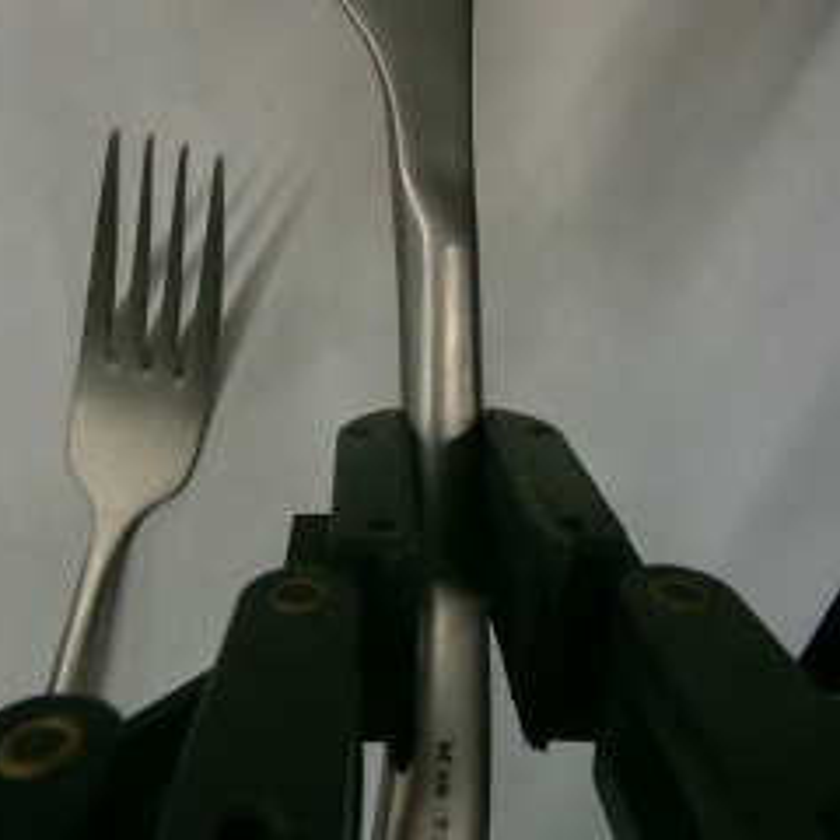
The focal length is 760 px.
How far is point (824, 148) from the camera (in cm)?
14.8
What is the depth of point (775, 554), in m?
0.15
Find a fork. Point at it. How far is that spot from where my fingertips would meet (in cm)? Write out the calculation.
Where the fingertips would meet: pixel (445, 471), depth ≈ 11.4 cm
Fork: pixel (141, 397), depth ≈ 13.6 cm
Forward = object depth − fingertip depth = 13.6 − 11.4 = 2.2 cm
Right of the fingertips ≈ -5.2 cm
Down from the fingertips ≈ -1.2 cm
Total distance = √(forward² + right² + down²) = √(2.2² + (-5.2)² + (-1.2)²) = 5.8 cm
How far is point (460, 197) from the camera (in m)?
0.09
